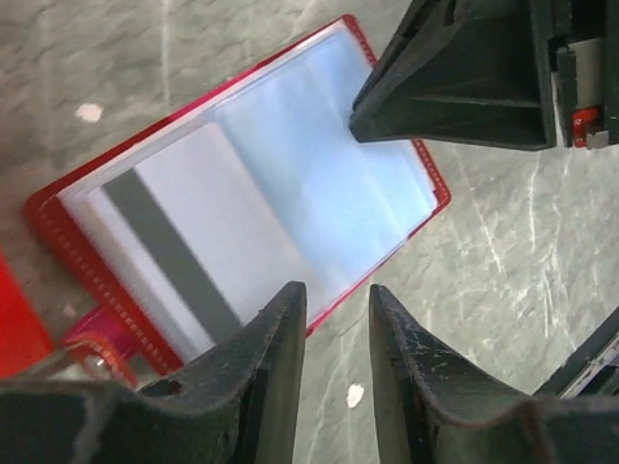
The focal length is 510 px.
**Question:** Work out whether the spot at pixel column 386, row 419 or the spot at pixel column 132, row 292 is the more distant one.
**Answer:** That's the spot at pixel column 132, row 292.

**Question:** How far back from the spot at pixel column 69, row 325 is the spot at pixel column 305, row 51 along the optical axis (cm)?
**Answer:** The gap is 4.3 cm.

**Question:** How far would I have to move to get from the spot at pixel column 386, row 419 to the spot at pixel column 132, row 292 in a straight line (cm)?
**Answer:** I'd say 10.7 cm.

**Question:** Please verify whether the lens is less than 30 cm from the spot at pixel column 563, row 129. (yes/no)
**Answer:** yes

